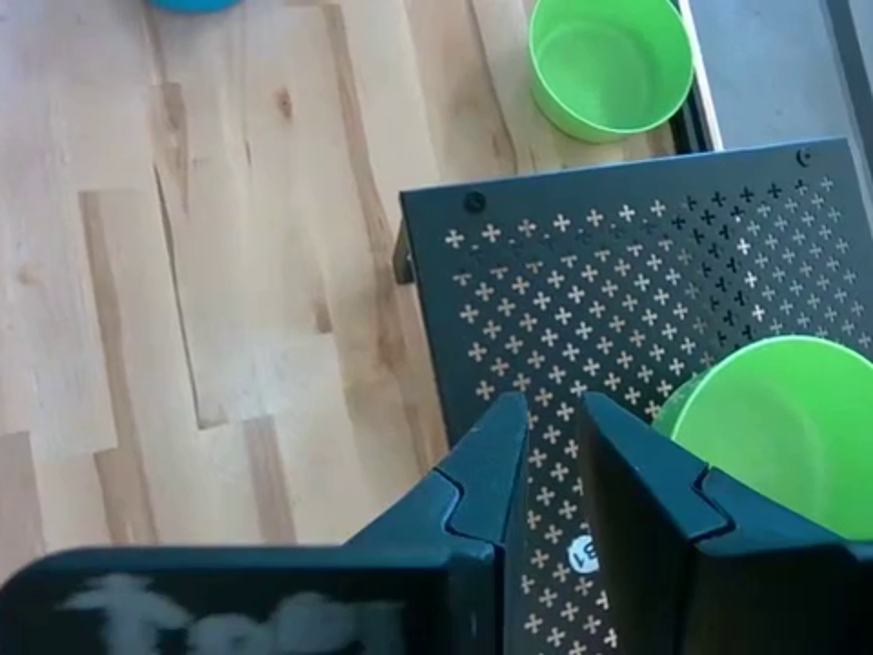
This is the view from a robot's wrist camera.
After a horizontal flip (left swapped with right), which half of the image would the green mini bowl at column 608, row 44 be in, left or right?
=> left
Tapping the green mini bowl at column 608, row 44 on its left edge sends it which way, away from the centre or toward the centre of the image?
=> away from the centre
